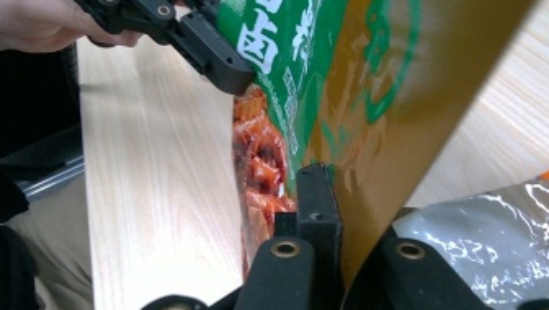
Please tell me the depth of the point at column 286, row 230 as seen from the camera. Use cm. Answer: It's roughly 8.8 cm from the lens.
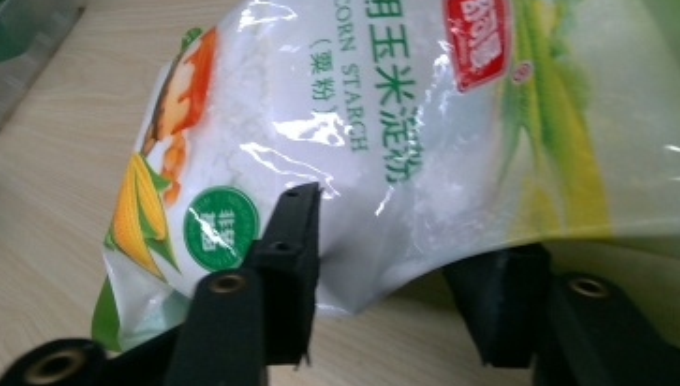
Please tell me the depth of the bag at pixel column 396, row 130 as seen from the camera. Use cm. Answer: It's roughly 9.1 cm from the lens.
